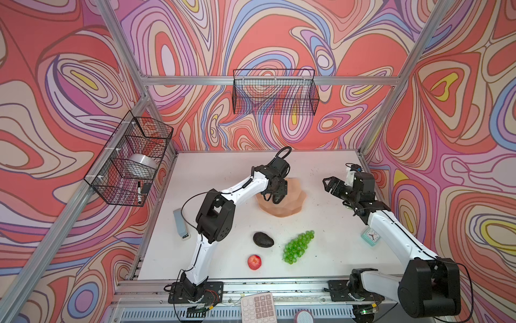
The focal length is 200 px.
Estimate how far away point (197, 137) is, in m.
1.195
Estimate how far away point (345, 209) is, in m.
0.989
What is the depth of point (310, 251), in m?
0.853
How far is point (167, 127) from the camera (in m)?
0.860
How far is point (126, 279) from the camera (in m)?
0.820
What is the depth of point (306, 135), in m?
1.209
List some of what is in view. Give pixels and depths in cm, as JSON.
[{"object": "green grape bunch", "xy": [293, 250], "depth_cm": 81.3}, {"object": "dark avocado", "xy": [262, 239], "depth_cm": 83.2}, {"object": "red peach fruit", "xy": [254, 261], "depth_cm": 78.2}, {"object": "silver tape roll", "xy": [141, 158], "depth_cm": 75.6}]
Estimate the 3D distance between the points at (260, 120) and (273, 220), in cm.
55.7
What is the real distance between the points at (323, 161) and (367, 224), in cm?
64.4
